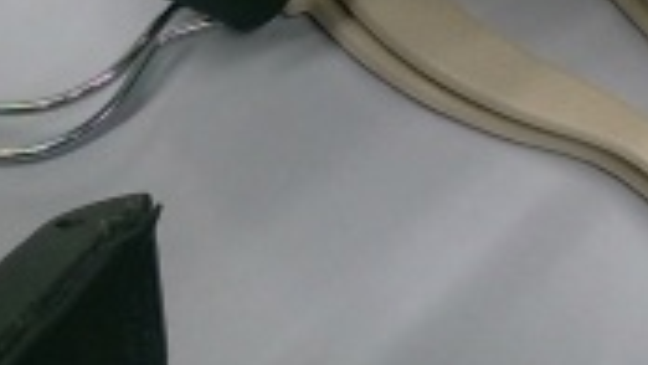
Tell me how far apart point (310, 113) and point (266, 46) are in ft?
0.063

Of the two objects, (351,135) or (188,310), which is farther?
(351,135)

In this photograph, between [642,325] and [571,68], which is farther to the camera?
[571,68]

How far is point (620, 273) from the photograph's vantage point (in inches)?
5.65

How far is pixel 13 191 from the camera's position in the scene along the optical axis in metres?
0.150

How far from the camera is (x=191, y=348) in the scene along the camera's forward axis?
135 millimetres

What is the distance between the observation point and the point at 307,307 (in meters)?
0.139

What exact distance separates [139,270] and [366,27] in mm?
101

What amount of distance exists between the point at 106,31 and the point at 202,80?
2.4 centimetres

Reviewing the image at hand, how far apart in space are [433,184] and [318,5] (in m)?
0.048

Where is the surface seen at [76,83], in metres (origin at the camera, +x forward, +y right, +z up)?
(0.164, -0.048, 0.019)

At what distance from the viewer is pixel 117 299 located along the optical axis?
7.8 cm

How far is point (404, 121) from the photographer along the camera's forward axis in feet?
0.528

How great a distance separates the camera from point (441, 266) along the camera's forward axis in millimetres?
144

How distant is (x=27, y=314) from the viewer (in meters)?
0.066

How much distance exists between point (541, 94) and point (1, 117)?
4.11 inches

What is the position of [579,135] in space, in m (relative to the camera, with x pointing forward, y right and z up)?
(0.156, 0.051, 0.009)

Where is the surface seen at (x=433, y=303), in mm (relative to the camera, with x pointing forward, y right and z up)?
(140, 19, -21)

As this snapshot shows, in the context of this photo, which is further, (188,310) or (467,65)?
(467,65)

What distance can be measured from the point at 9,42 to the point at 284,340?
0.278ft

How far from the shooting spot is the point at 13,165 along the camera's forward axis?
0.502 feet
